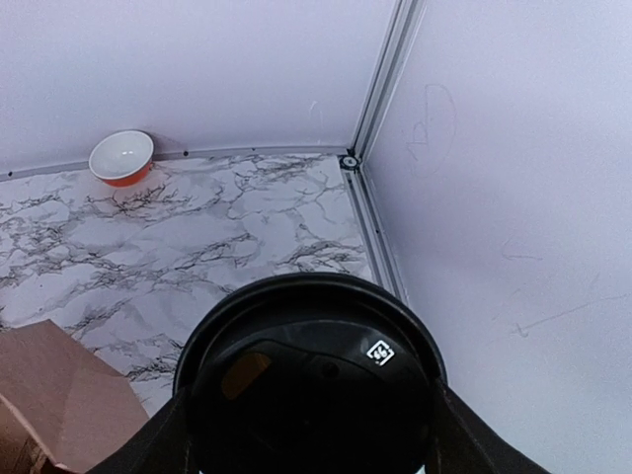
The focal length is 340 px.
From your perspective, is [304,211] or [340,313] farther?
[304,211]

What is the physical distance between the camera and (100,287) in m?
0.43

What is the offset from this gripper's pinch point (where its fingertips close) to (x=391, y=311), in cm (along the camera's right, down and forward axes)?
(2.4, -2.9, 0.5)

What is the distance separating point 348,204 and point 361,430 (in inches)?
20.12

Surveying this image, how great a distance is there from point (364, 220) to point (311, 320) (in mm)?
505

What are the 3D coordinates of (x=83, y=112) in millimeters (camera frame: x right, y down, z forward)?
(-394, -214, 482)

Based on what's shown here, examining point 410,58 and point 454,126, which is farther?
point 410,58

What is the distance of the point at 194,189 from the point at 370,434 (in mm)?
532

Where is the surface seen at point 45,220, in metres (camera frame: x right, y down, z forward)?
(-0.457, -0.024, 0.474)

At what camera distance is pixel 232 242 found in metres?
0.51

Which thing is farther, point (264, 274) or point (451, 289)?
point (264, 274)

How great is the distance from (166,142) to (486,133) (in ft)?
1.75

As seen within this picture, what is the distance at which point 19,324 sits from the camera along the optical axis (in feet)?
1.22

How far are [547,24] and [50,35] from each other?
63.3 cm

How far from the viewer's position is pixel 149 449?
0.06 m

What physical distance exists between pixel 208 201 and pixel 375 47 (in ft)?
1.23

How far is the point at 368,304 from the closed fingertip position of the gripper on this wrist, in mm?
36

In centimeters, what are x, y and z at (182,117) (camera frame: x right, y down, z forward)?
(-22.1, -20.6, 54.9)

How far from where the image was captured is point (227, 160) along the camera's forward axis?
60.0 centimetres

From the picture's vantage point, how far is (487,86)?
1.056 ft

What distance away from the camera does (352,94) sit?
0.57 m

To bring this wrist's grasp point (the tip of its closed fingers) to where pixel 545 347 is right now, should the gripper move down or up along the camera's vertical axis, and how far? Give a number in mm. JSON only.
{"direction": "down", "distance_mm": 58}

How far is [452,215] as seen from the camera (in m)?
0.41

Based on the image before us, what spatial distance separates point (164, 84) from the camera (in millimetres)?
487

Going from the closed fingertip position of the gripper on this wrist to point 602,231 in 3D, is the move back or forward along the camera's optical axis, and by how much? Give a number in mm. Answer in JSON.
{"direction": "forward", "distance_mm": 110}

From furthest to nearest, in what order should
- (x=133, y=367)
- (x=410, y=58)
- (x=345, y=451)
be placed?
(x=410, y=58)
(x=133, y=367)
(x=345, y=451)

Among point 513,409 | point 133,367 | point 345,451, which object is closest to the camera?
point 345,451
